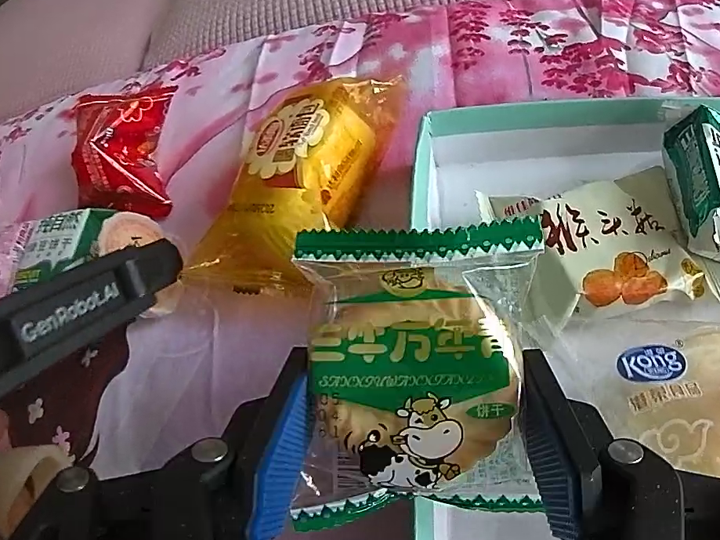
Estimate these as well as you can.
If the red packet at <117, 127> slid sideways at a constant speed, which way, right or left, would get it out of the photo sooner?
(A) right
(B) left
B

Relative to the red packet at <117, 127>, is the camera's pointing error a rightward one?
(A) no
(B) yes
B

